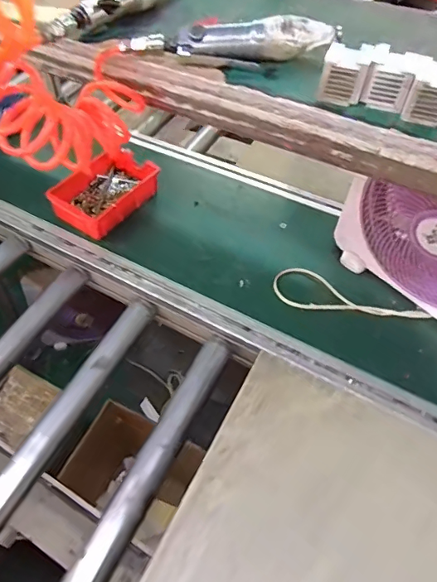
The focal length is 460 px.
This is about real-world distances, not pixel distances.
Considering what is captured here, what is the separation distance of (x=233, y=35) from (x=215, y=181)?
0.460m

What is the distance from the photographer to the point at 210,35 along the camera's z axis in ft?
1.541

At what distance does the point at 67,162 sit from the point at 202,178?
44.4 cm

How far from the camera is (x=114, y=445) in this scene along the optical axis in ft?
3.522

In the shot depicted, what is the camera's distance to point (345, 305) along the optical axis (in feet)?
2.590

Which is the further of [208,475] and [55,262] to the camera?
[55,262]

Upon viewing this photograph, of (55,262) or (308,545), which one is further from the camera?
(55,262)

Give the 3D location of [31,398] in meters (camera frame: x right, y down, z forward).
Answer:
(-0.444, 0.248, 1.097)

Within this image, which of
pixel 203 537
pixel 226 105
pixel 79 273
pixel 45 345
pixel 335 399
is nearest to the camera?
pixel 226 105

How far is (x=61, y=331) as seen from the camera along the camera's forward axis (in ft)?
4.818

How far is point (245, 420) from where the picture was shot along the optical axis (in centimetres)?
67.4

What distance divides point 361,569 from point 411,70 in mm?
548

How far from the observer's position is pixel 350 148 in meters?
0.457

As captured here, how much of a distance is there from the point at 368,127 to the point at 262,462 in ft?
1.430

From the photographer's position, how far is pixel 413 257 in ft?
2.387

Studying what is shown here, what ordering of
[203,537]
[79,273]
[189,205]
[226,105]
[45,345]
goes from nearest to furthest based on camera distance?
[226,105]
[203,537]
[79,273]
[189,205]
[45,345]

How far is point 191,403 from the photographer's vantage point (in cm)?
70.7

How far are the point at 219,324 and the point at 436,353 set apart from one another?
0.340 meters

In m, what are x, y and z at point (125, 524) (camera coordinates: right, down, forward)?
(-0.120, 0.290, 0.618)

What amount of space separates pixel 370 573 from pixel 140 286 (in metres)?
0.505

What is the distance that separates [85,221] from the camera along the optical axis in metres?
0.829

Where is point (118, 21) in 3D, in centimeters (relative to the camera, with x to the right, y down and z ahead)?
(-12.5, -33.6, 52.9)

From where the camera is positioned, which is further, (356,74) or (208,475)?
(208,475)
